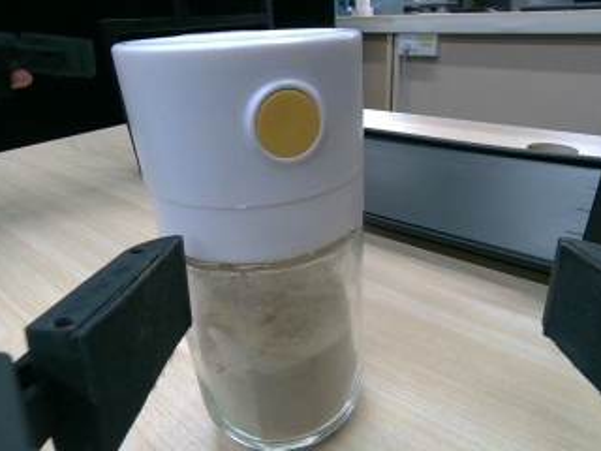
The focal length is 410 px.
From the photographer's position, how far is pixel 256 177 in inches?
3.58

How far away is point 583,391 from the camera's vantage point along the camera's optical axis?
0.147 m

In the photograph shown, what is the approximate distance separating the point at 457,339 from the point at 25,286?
0.236 meters

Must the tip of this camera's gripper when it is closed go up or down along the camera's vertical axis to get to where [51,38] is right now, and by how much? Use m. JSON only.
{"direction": "up", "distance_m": 0.129}

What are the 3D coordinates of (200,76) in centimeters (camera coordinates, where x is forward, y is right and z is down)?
(8.1, -1.9, -2.9)

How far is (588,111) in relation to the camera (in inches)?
47.31

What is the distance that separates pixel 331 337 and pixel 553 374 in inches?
3.98

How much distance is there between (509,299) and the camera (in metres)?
0.198

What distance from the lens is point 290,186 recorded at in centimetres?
9.4

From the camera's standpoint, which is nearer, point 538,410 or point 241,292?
point 241,292

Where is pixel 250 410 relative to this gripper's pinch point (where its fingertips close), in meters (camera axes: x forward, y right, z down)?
(0.015, -0.032, 0.050)

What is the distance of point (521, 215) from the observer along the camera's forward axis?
0.258m

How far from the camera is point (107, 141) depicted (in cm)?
52.2

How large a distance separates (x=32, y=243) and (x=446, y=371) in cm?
27.6

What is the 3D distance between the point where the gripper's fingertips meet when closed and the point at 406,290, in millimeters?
110

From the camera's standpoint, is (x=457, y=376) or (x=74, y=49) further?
(x=74, y=49)

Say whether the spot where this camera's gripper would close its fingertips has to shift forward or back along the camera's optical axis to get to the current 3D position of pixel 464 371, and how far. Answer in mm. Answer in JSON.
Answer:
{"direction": "forward", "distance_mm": 50}

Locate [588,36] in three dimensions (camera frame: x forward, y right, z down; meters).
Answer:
(1.135, 0.847, -0.555)

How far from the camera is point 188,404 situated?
159 millimetres

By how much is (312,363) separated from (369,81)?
69.35 inches

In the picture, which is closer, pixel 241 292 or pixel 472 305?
pixel 241 292

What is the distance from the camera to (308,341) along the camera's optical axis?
11.6 cm

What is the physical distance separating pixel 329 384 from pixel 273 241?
5.7cm

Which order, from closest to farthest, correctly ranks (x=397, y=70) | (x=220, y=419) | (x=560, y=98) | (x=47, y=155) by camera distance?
(x=220, y=419) < (x=47, y=155) < (x=560, y=98) < (x=397, y=70)

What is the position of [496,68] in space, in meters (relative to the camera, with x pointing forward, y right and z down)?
(1.344, 0.669, -0.535)

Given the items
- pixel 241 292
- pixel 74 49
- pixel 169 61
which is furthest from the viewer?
pixel 74 49

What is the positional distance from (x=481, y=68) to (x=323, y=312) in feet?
4.996
